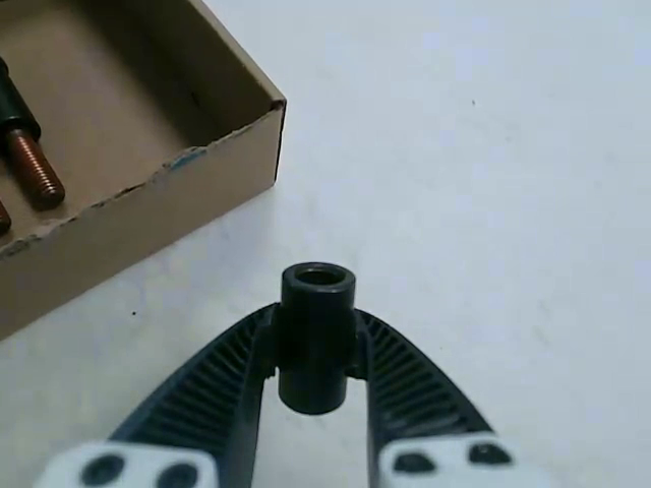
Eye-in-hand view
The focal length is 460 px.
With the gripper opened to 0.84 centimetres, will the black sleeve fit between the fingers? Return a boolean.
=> false
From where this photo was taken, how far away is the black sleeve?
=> 11.7 centimetres
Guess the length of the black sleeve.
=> 4.2 centimetres
